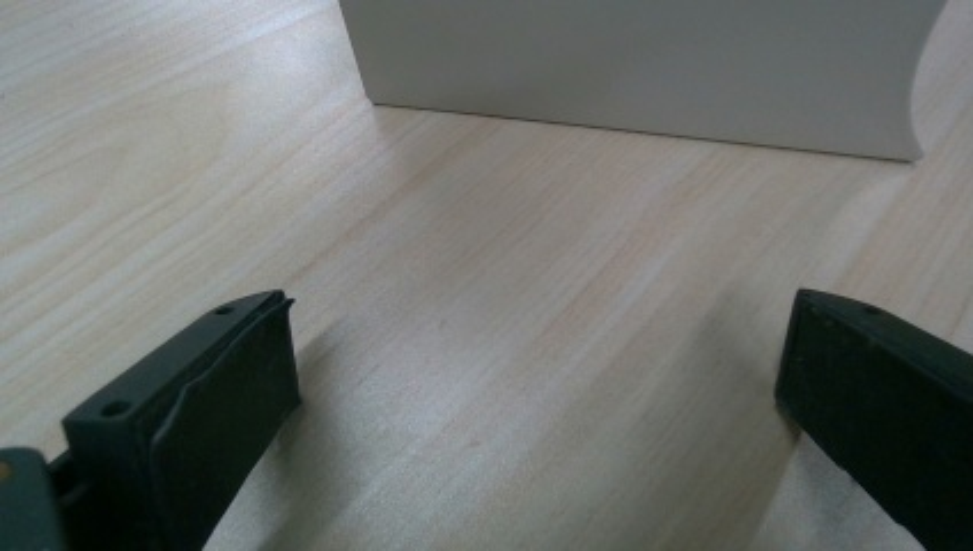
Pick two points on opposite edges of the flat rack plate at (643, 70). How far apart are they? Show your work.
Physical span ~ 12.5 cm
Opposite edges: (363, 81), (912, 81)
Span in pixels = 912 - 363 = 549 px
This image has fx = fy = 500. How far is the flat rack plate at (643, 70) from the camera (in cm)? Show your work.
Depth = focal length * physical span / span in pixels = 500 * 12.5 / 549 = 11.4 cm
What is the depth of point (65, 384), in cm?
9.9
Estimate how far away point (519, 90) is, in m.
0.124
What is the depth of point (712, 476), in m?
0.092
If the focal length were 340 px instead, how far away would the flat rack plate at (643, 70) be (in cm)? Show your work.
Depth = focal length * physical span / span in pixels = 340 * 12.5 / 549 = 7.7 cm
